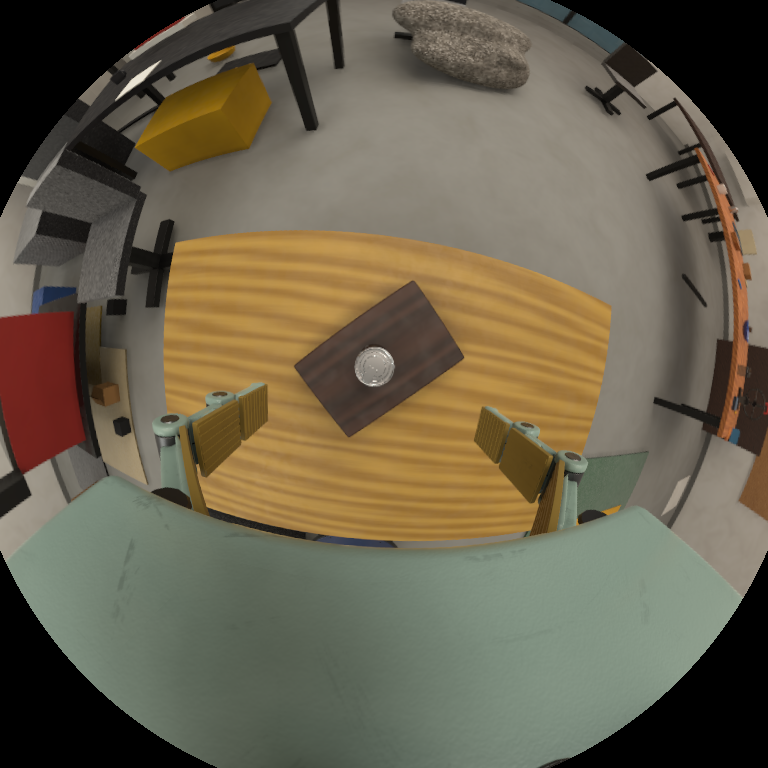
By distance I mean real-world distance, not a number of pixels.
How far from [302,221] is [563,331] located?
3.689ft

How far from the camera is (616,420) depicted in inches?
49.57

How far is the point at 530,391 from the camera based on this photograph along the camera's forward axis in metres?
0.574

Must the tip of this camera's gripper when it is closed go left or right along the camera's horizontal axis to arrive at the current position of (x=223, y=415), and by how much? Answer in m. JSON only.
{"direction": "left", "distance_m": 0.084}

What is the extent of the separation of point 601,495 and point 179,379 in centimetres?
264.7

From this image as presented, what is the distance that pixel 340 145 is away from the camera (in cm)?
86.2

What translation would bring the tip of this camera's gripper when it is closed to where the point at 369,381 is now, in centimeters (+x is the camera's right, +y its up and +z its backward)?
(-1.4, 2.8, -17.0)

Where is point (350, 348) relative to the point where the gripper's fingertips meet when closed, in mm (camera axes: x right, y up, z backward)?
(-54, 89, -256)

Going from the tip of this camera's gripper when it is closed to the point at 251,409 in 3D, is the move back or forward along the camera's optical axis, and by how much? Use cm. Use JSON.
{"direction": "back", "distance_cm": 3.7}

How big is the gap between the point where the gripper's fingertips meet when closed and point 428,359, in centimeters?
29.1

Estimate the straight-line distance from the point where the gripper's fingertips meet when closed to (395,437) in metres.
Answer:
0.396

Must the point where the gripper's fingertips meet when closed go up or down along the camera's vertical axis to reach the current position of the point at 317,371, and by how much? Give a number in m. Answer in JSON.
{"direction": "up", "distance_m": 0.048}

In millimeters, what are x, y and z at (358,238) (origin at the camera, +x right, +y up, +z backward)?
(-55, 316, -484)

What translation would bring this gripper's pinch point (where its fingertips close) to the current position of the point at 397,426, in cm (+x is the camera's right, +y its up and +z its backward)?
(3.9, -7.3, -37.6)

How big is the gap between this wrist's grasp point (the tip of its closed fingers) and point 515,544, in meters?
0.172

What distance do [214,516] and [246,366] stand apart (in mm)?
1330

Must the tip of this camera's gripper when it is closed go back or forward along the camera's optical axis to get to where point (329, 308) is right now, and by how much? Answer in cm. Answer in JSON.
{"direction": "forward", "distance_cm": 31.5}

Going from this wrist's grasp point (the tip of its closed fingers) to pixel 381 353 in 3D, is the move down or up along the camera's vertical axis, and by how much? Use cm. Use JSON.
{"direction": "up", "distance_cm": 6.9}

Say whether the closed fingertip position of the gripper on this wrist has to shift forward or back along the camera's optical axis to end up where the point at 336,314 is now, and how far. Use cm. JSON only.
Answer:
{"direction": "forward", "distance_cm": 31.9}

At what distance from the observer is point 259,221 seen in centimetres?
93.5
